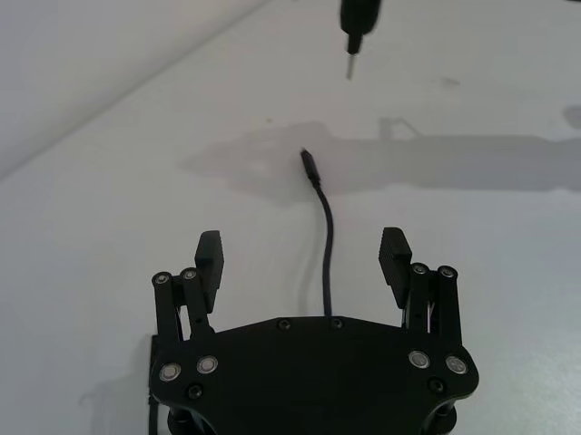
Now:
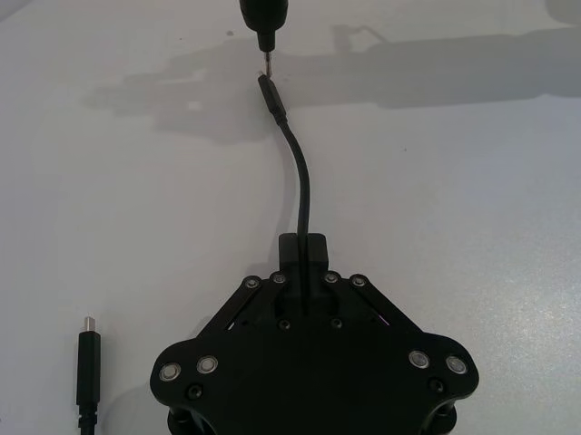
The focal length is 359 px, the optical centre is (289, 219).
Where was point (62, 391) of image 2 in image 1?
[131, 393]
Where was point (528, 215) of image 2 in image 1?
[499, 267]
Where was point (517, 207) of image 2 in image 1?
[491, 261]
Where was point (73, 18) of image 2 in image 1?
[148, 114]
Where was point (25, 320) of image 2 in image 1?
[105, 340]
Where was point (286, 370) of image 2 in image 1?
on the gripper
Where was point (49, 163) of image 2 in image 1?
[125, 222]
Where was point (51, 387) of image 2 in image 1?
[123, 390]
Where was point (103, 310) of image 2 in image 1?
hidden
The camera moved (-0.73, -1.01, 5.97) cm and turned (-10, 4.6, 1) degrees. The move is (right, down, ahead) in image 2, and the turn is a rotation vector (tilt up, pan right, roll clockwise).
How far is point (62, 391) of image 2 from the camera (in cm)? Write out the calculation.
In image 1: (131, 393)
Lens distortion: small
Without the rotation = (131, 393) rotated by (10, -4.6, -1) degrees = (110, 329)
Disparity in y = 329 - 391 = -62 px
Pixels from centre = 329 - 219 = 110 px
Depth = (focal length · move down - pixels from centre · move ahead) / disparity = (359 · (-1.01) - 110 · 5.97) / (-62) = (-362.59 - 656.7) / (-62) = -1019.29 / (-62) = 16.4 cm
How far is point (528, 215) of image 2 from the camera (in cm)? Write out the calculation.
In image 1: (499, 267)
Lens distortion: small
Without the rotation = (499, 267) rotated by (10, -4.6, -1) degrees = (461, 200)
Disparity in x = 461 - 528 = -67 px
Pixels from centre = 461 - 289 = 172 px
Depth = (focal length · move right - pixels from centre · move ahead) / disparity = (359 · (-0.73) - 172 · 5.97) / (-67) = (-262.07 - 1026.84) / (-67) = -1288.91 / (-67) = 19.2 cm
